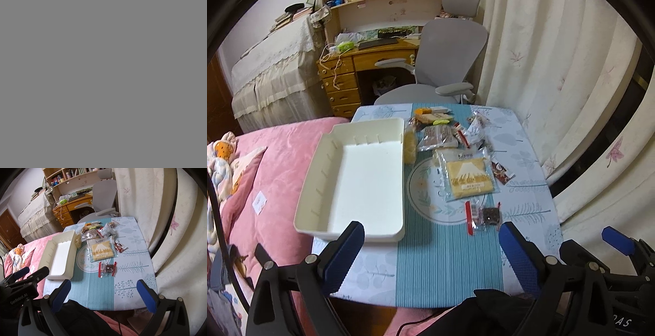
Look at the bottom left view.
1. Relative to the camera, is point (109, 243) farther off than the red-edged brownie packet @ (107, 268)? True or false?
True
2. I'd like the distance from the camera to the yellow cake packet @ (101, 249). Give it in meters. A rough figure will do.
0.42 meters
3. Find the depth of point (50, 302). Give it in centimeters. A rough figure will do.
6 centimeters
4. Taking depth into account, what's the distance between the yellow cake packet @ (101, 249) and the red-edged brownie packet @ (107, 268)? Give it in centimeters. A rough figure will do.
11 centimeters
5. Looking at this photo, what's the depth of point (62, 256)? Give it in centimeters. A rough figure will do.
49 centimeters
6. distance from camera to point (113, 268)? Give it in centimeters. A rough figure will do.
37 centimeters
